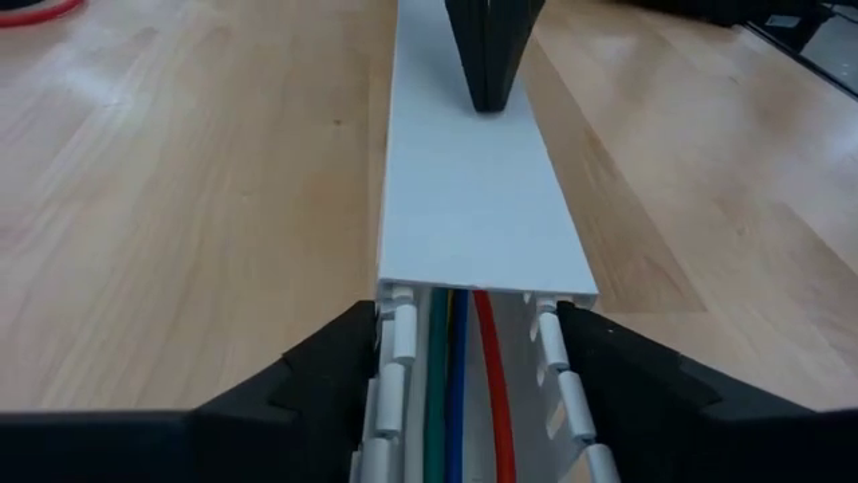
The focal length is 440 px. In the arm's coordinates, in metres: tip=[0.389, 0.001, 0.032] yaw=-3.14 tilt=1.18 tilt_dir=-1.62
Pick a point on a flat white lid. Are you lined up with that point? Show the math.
Flat white lid: pixel (477, 201)
Going straight down, the gripper lands at: (472, 321)
Offset right in the picture ≈ 0.000 m
Offset up in the picture ≈ 0.028 m
Picture right, in the arm's axes = (cos(yaw), sin(yaw)) = (cos(-3.14), sin(-3.14)) = (-1.000, -0.002)
Picture up, in the arm's axes = (-sin(yaw), cos(yaw)) = (0.002, -1.000)
Move = offset right · picture right + offset up · picture up = 0.000 · (-1.000, -0.002) + 0.028 · (0.002, -1.000) = (0.000, -0.028) m
New position = tip + move = (0.389, 0.001) + (0.000, -0.028) = (0.389, -0.027) m
Length of the move = √(0.000² + (-0.028)²) = 0.028 m
Lined up (within 0.02 m)? 0.028 ≥ 0.02, so no
